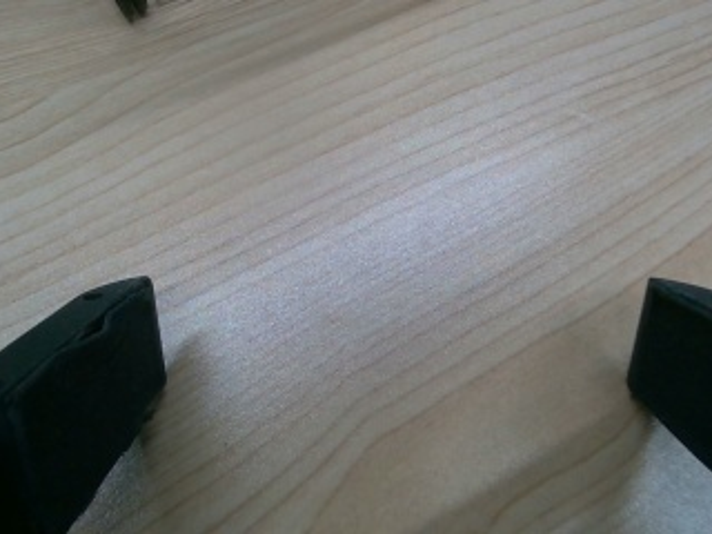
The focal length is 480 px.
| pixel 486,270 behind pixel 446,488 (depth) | 2 centimeters |
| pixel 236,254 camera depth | 11 centimeters |
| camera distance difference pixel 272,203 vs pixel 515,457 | 2 centimeters |
